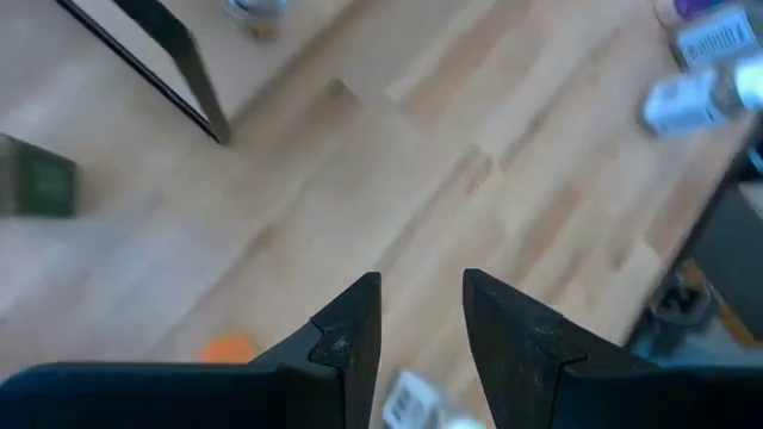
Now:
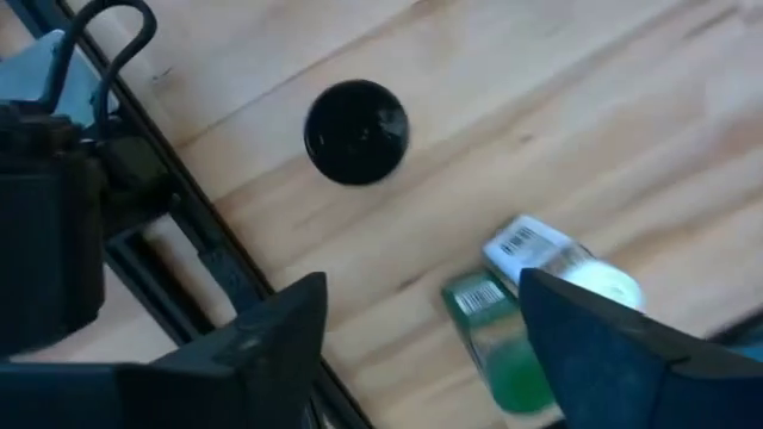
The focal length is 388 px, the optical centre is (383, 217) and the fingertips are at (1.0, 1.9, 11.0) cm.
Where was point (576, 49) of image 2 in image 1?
[391, 228]
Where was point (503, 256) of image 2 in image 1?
[394, 423]
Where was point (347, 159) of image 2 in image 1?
out of view
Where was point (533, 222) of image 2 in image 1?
[411, 379]
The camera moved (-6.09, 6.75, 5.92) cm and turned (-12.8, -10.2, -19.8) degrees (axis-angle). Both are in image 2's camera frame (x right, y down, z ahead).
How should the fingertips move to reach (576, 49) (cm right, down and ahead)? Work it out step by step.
Same point in image 1: (391, 228)
Lens distortion: small
With the camera's turn undone = (391, 228) rotated by (12.8, 10.2, 19.8) degrees = (472, 156)
Parallax in y = 156 - 49 = 107 px
Pixels from centre = 156 - 217 = -61 px
Depth = (focal length × move down - pixels from centre × move ahead) / parallax = (388 × 6.75 - (-61) × 5.92) / 107 = (2619 - (-361.12)) / 107 = 2980.12 / 107 = 27.9 cm
Right of the camera ≈ 14.0 cm
Down from the camera ≈ -12.3 cm
Offset = (right, down, depth) - fingertips = (14.0, -12.3, 27.9) - (1.0, 1.9, 11.0) = (13.0, -14.2, 16.9) cm
Would the fingertips close on that exact spot? no
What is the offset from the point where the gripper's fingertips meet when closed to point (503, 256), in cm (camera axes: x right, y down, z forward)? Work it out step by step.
Same point in image 1: (394, 423)
Lens distortion: small
With the camera's turn undone = (394, 423) rotated by (12.8, 10.2, 19.8) degrees = (408, 328)
Parallax in x = 408 - 503 = -95 px
Pixels from centre = 408 - 383 = 25 px
Depth = (focal length × move right - pixels from centre × move ahead) / parallax = (388 × (-6.09) - 25 × 5.92) / (-95) = (-2362.92 - 148) / (-95) = -2510.92 / (-95) = 26.4 cm
Right of the camera = (x - centre x) × depth / focal length = (503 - 383) × 26.4 / 388 = 8.2 cm
Down from the camera = (y - centre y) × depth / focal length = (256 - 217) × 26.4 / 388 = 2.7 cm
Offset = (right, down, depth) - fingertips = (8.2, 2.7, 26.4) - (1.0, 1.9, 11.0) = (7.2, 0.8, 15.4) cm
Would the fingertips close on that exact spot? no
